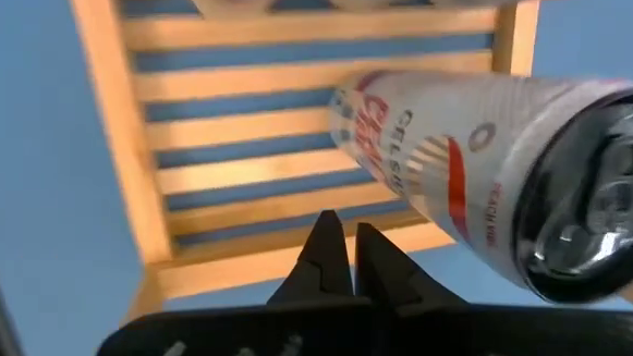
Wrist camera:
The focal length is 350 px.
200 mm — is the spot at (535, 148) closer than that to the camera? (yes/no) yes
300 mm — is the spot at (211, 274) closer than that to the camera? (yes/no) yes
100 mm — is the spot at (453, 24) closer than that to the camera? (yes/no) no
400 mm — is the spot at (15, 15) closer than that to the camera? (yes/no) yes
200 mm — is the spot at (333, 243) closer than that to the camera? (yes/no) yes
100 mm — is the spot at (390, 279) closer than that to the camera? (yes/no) yes
